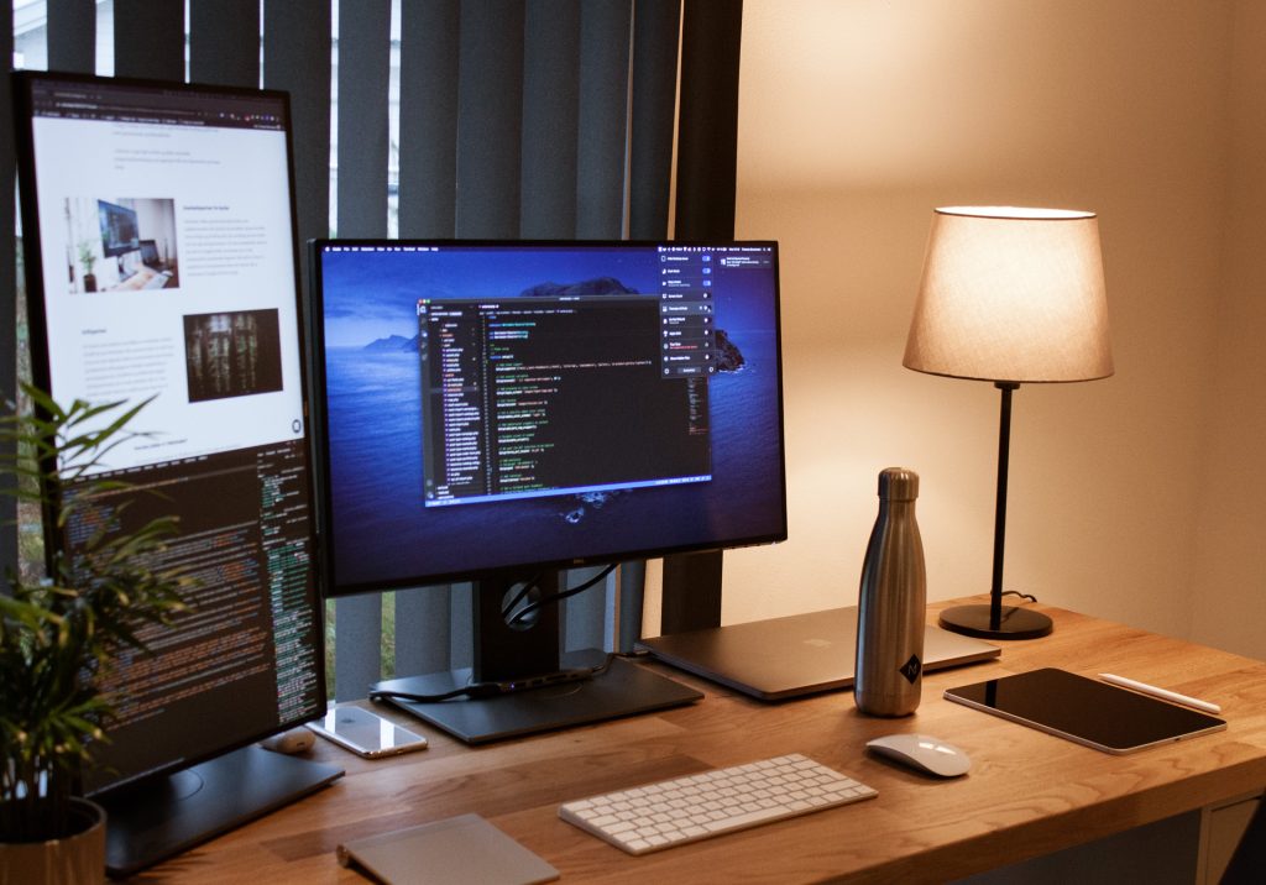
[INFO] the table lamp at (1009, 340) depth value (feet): 8.1
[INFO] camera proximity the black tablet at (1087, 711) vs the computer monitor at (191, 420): computer monitor
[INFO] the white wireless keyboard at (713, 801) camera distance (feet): 6.4
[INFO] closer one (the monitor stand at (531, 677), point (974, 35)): monitor stand at (531, 677)
